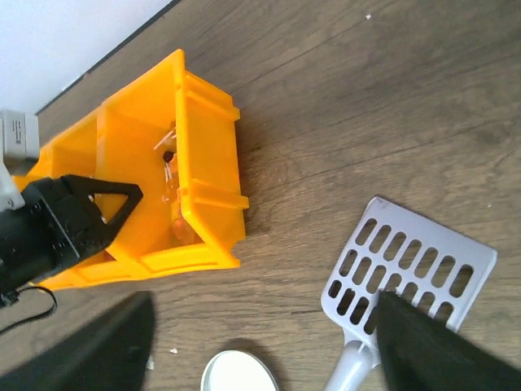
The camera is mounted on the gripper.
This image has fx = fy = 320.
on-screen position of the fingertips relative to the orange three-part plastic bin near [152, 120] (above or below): Below
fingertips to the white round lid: Left 0.026m / down 0.197m / forward 0.123m
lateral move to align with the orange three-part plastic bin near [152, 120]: Left 0.121m
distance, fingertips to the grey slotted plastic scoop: 0.152m
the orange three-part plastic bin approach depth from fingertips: 0.275m
